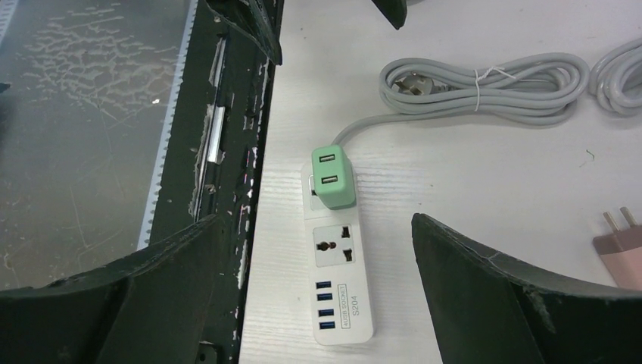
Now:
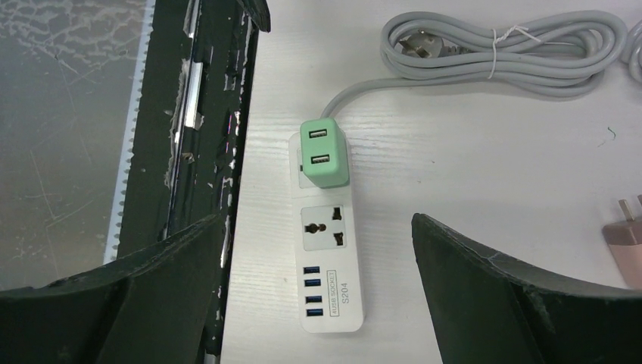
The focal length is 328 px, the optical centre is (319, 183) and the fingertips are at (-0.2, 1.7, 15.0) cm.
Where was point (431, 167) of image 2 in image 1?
[431, 190]
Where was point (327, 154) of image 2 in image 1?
[335, 175]
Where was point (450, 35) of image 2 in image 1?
[438, 76]
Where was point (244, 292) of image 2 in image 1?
[260, 312]
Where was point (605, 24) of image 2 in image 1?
[568, 63]
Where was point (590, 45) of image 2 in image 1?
[560, 81]
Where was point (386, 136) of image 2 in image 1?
[388, 165]
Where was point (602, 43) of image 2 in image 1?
[569, 78]
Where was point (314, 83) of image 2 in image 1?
[323, 121]
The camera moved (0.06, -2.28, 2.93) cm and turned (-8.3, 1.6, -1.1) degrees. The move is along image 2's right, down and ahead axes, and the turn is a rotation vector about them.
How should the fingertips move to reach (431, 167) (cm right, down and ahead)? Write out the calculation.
In image 1: (431, 190)
Lens distortion: small
Corrected for the turn = (431, 190) rotated by (8.3, -1.6, 1.1) degrees = (422, 144)
Shift in y = 144 − 167 = -23 px
Pixels from centre = 144 − 183 = -39 px
Depth = (focal length × move down − pixels from centre × move ahead) ÷ shift = (328 × (-2.28) − (-39) × 2.93) ÷ (-23) = (-747.84 − (-114.27)) ÷ (-23) = -633.57 ÷ (-23) = 27.5 cm
Right of the camera = (x − centre x) × depth ÷ focal length = (431 − 319) × 27.5 ÷ 328 = 9.4 cm
Down from the camera = (y − centre y) × depth ÷ focal length = (167 − 183) × 27.5 ÷ 328 = -1.3 cm
Offset = (right, down, depth) − fingertips = (9.4, -1.3, 27.5) − (-0.2, 1.7, 15.0) = (9.6, -3.0, 12.5) cm
Between the fingers? no
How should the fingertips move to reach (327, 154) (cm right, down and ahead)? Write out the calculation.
In image 1: (335, 175)
Lens distortion: small
Corrected for the turn = (335, 175) rotated by (8.3, -1.6, 1.1) degrees = (327, 127)
Shift in y = 127 − 154 = -27 px
Pixels from centre = 127 − 183 = -56 px
Depth = (focal length × move down − pixels from centre × move ahead) ÷ shift = (328 × (-2.28) − (-56) × 2.93) ÷ (-27) = (-747.84 − (-164.08)) ÷ (-27) = -583.76 ÷ (-27) = 21.6 cm
Right of the camera = (x − centre x) × depth ÷ focal length = (327 − 319) × 21.6 ÷ 328 = 0.5 cm
Down from the camera = (y − centre y) × depth ÷ focal length = (154 − 183) × 21.6 ÷ 328 = -1.9 cm
Offset = (right, down, depth) − fingertips = (0.5, -1.9, 21.6) − (-0.2, 1.7, 15.0) = (0.7, -3.6, 6.6) cm
Between the fingers? no
